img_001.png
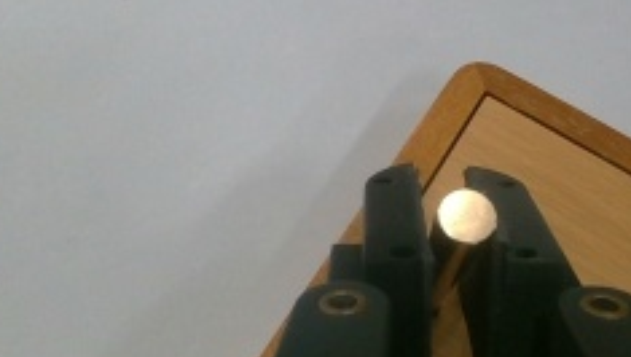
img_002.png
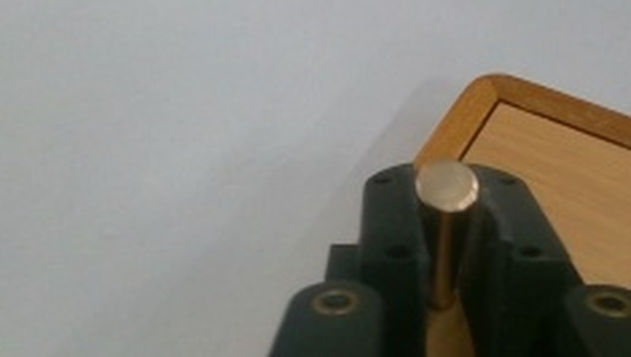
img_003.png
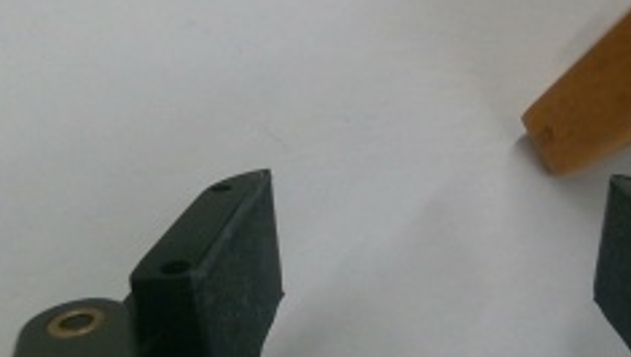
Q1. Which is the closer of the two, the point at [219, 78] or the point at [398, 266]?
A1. point at [398, 266]

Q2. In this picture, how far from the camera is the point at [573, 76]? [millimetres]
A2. 140

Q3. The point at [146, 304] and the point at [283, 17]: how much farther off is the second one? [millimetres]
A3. 113

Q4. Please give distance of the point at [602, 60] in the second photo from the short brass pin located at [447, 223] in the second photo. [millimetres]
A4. 119

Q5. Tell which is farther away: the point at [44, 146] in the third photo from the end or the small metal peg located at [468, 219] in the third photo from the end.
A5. point at [44, 146] in the third photo from the end

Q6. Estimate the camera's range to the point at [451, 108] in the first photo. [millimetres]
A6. 122

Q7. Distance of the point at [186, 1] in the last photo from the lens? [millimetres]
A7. 190

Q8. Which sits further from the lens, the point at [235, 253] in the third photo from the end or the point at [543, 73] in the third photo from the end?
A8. point at [543, 73] in the third photo from the end

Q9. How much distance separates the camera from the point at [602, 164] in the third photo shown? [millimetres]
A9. 161

